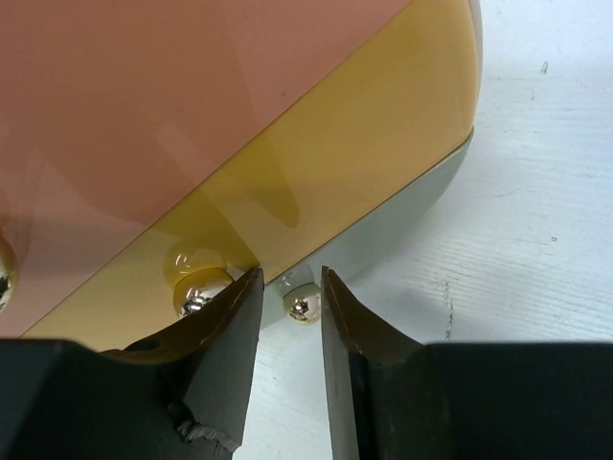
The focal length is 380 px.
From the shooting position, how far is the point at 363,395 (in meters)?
0.051

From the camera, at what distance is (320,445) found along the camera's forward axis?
242mm

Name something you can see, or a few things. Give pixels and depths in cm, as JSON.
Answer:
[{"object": "gold knob", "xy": [196, 293], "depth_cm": 12.6}, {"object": "small gold ball", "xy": [300, 306], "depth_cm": 19.6}]

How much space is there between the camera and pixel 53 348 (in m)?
0.034

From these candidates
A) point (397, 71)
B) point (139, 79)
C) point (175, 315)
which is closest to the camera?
point (139, 79)

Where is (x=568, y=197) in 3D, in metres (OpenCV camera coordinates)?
(0.145, -0.021, 0.205)

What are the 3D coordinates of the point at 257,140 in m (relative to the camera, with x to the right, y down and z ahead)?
(-0.013, -0.025, 0.097)

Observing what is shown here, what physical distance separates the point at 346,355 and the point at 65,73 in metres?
0.073

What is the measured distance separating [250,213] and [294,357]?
0.554 ft

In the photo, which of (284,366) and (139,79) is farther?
(284,366)

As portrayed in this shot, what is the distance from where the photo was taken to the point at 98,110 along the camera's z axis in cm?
7.5

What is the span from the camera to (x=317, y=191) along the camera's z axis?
0.409 feet

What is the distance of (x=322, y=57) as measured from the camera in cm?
8.6

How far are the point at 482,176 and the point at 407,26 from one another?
0.163 metres

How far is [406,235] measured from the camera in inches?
9.47

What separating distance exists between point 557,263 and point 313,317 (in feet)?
0.447

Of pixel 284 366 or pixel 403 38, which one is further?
pixel 284 366

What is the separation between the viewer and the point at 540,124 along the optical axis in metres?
0.217
